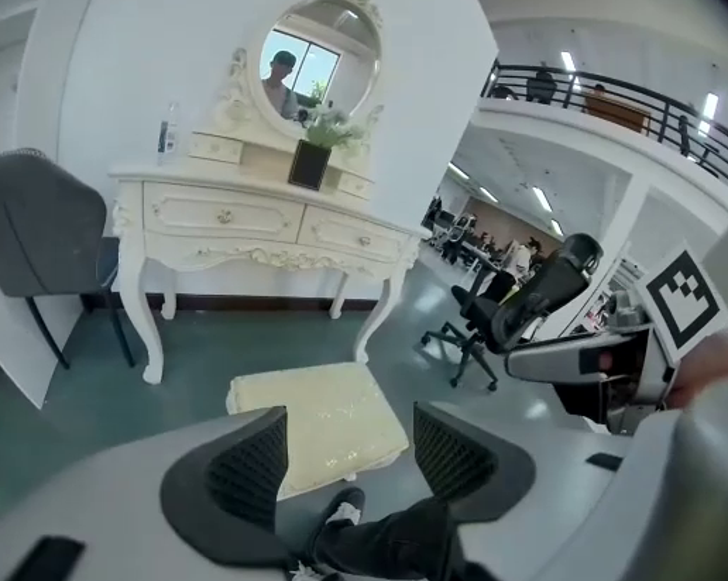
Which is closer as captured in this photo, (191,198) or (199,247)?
(191,198)

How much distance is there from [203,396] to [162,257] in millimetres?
555

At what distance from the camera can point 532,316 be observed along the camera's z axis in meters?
1.137

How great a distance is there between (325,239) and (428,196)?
91.9cm

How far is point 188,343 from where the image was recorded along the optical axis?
0.774m

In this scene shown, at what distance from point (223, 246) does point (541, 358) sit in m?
0.629

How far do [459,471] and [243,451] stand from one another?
0.240 ft

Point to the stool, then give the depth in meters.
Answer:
(316, 420), 0.378 meters

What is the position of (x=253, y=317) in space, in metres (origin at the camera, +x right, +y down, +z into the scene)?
(-0.607, 0.147, 1.075)

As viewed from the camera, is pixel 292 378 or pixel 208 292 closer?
pixel 292 378

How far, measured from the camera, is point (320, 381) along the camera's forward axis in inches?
18.24

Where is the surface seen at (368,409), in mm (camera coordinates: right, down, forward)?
(14, 276, 452)

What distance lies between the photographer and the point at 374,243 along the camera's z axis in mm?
698

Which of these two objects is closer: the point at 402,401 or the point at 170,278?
the point at 170,278

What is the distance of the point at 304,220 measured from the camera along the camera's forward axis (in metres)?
0.569

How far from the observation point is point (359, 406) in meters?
0.448

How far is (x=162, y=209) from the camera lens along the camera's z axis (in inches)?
13.83

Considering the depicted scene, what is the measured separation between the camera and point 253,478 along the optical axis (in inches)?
2.11
